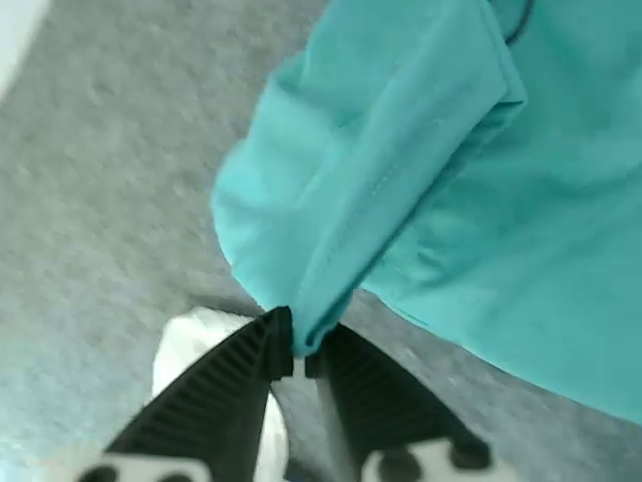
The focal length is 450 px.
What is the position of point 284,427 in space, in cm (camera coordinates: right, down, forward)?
(-2.1, 10.9, 26.9)

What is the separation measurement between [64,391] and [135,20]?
10.41 inches

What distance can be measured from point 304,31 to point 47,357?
0.293 meters

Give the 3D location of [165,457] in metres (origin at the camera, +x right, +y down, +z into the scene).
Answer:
(-0.026, 0.037, 0.078)

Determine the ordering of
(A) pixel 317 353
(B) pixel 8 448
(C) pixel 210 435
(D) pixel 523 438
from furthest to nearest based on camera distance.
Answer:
(B) pixel 8 448 > (D) pixel 523 438 > (A) pixel 317 353 > (C) pixel 210 435

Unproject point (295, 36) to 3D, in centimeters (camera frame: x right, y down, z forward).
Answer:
(-1.3, -11.5, 25.5)

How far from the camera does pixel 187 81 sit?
282mm

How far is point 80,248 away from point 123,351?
7.9 centimetres

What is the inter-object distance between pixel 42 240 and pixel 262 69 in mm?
208

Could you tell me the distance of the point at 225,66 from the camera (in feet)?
0.892

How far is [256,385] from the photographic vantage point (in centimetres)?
10.2

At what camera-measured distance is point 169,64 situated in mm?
286

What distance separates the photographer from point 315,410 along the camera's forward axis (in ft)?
0.865

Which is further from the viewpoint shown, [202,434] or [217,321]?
[217,321]

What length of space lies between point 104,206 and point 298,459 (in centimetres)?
20.8

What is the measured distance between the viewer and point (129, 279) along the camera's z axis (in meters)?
0.306

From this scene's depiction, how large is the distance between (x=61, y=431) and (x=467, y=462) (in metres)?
0.356

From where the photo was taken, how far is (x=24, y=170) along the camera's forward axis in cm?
33.6

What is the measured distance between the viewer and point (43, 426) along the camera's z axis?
344 mm

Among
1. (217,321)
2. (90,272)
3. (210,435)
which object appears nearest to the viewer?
(210,435)

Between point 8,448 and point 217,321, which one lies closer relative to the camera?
point 217,321

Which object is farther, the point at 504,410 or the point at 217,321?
the point at 217,321

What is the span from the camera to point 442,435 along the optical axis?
0.083 metres
